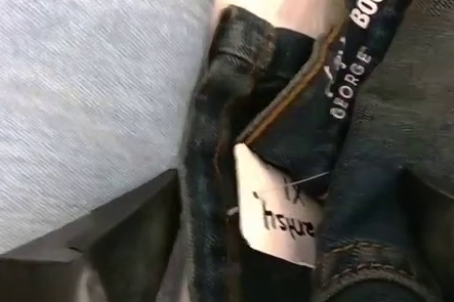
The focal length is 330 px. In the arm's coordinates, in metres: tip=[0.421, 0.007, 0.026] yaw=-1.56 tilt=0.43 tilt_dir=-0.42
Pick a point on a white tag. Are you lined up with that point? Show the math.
White tag: pixel (280, 211)
Going straight down, the gripper lands at: (282, 183)
Gap right in the image: about -0.002 m
Gap up in the image: about -0.009 m
Image right, in the arm's axes = (cos(yaw), sin(yaw)) = (cos(-1.56), sin(-1.56)) = (0.011, -1.000)
Image up, in the arm's axes = (-sin(yaw), cos(yaw)) = (1.000, 0.011)
Move = gap right * image right + gap up * image up = -0.002 * (0.011, -1.000) + (-0.009) * (1.000, 0.011) = (-0.009, 0.002) m
Goal = tip + move = (0.421, 0.007) + (-0.009, 0.002) = (0.412, 0.009) m
Length of the move = sqrt((-0.009)^2 + 0.002^2) = 0.009 m
Lined up (within 0.02 m)? 0.009 < 0.02, so yes
